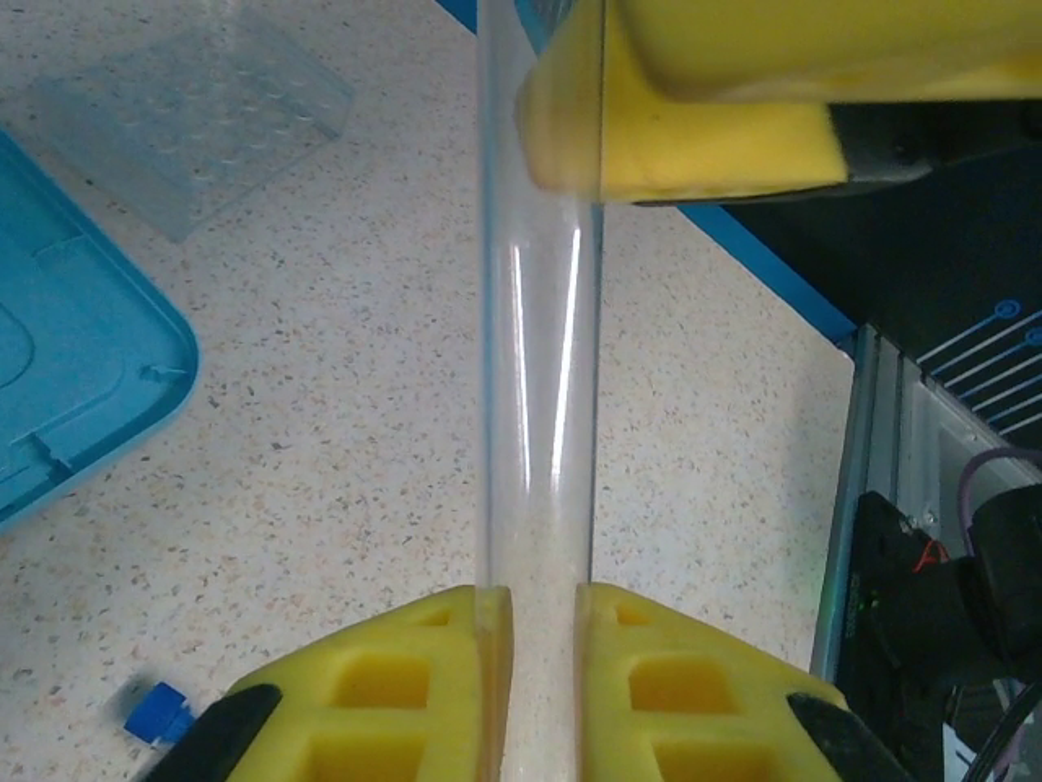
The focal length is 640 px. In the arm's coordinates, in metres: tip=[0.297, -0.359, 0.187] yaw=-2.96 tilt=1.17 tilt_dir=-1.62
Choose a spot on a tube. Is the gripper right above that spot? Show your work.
Tube: at (541, 553)
Going straight down, the gripper lands at: (291, 752)
Gap right in the picture ≈ -0.012 m (measured in the arm's xy plane; from this camera angle, the point appears right of the landing spot)
Gap up in the picture ≈ -0.001 m
Picture right, in the arm's axes = (cos(yaw), sin(yaw)) = (cos(-2.96), sin(-2.96)) = (-0.984, -0.181)
Picture up, in the arm's axes = (-sin(yaw), cos(yaw)) = (0.181, -0.984)
Move = gap right × picture right + gap up × picture up = -0.012 × (-0.984, -0.181) + (-0.001) × (0.181, -0.984) = (0.012, 0.003) m
Goal = tip + move = (0.297, -0.359) + (0.012, 0.003) = (0.309, -0.356) m
Distance to move = √(0.012² + 0.003²) = 0.012 m
Lined up (within 0.02 m)? 0.012 < 0.02, so yes
